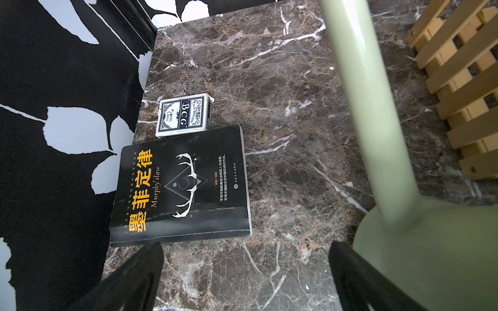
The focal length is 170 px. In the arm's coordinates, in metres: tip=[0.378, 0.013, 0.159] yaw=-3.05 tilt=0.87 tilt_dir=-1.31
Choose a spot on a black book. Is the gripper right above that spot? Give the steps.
Black book: pixel (182, 192)
Spot straight below the gripper: (267, 235)
Error right in the image ≈ -0.120 m
Error up in the image ≈ 0.053 m
Image right, in the arm's axes = (cos(yaw), sin(yaw)) = (cos(-3.05), sin(-3.05)) = (-0.996, -0.091)
Image up, in the arm's axes = (-sin(yaw), cos(yaw)) = (0.091, -0.996)
Move = error right × image right + error up × image up = -0.120 × (-0.996, -0.091) + 0.053 × (0.091, -0.996) = (0.124, -0.042) m
Target = tip + move = (0.378, 0.013) + (0.124, -0.042) = (0.502, -0.029) m
Distance to move = √(0.124² + (-0.042)²) = 0.131 m
Lined up (within 0.02 m)? 0.131 ≥ 0.02, so no
